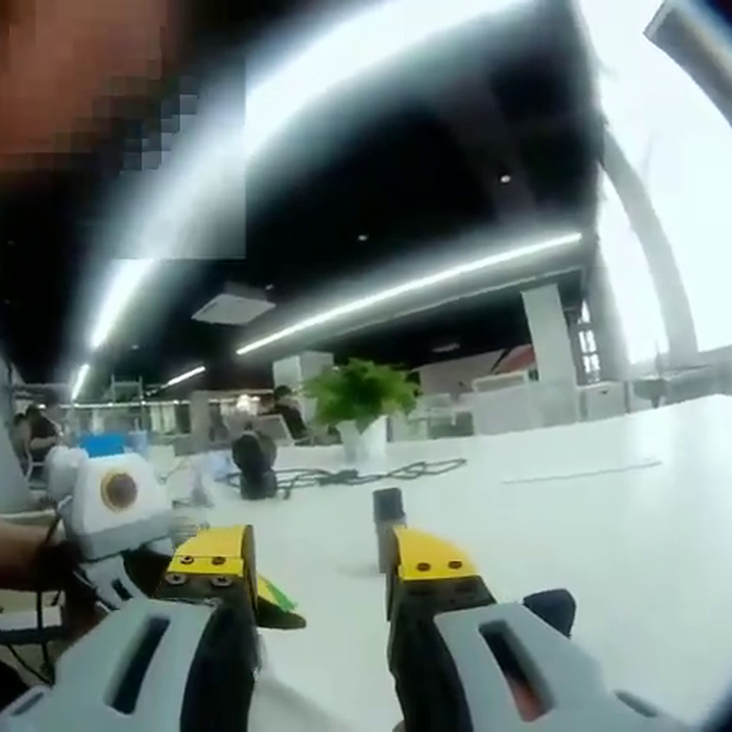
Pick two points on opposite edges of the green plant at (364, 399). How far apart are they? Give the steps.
True span ~ 19.2 cm
Opposite edges: (349, 361), (374, 422)
Span in pixels = sqrt((374 - 349)**2 + (422 - 361)**2) = 66 px
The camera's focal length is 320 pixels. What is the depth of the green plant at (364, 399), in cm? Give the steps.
Depth = focal length * true span / span in pixels = 320 * 19.2 / 66 = 93.1 cm
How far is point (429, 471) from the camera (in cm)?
66.1
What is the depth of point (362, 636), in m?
0.16
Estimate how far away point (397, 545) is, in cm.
9.1
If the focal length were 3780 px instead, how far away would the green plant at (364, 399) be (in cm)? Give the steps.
Depth = focal length * true span / span in pixels = 3780 * 19.2 / 66 = 1099.6 cm
